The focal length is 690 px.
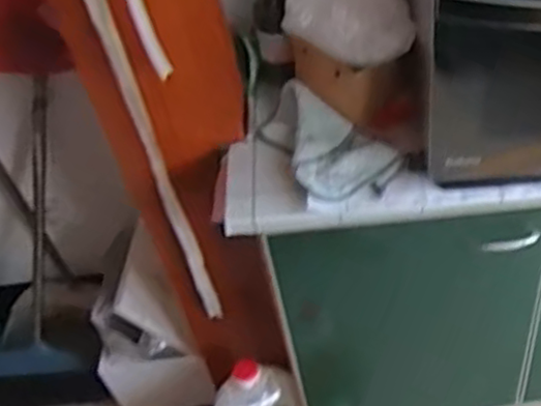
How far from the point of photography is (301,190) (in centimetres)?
92.8

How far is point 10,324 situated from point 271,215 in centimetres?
102.0

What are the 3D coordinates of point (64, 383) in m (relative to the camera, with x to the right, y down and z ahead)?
(-0.414, 0.393, 1.668)

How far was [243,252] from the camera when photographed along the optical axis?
1.149m

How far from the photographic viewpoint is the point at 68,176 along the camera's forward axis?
5.266ft

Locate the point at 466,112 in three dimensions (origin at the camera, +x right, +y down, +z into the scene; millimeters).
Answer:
(232, -109, 802)

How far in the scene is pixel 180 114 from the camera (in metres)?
0.963

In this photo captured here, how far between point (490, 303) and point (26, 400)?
102.3 centimetres

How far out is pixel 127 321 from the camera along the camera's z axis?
1.440 meters

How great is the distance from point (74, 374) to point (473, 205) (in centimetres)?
107.5

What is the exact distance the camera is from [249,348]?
1287mm

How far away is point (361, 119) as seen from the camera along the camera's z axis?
955mm

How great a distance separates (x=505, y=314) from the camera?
4.716 feet

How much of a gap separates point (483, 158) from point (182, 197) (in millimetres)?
439

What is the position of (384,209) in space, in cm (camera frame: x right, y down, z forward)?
(15.0, 0.9, 90.1)

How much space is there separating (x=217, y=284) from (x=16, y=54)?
52.6 cm

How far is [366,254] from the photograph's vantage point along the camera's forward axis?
131.5 centimetres

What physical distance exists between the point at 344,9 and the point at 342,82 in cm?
11.9
